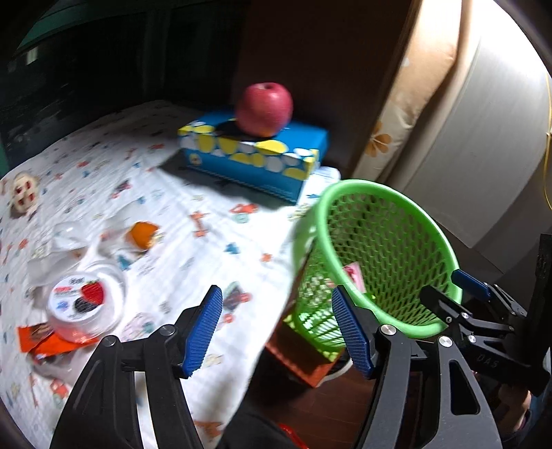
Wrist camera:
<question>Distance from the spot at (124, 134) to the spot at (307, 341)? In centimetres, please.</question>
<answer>68.5cm</answer>
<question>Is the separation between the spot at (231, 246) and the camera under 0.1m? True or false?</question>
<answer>false</answer>
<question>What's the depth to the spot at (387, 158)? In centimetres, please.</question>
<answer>62.0cm</answer>
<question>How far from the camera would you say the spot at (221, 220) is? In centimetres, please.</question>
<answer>29.1cm</answer>
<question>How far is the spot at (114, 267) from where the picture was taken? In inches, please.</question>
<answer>8.5in</answer>
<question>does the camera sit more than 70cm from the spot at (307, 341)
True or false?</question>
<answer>false</answer>
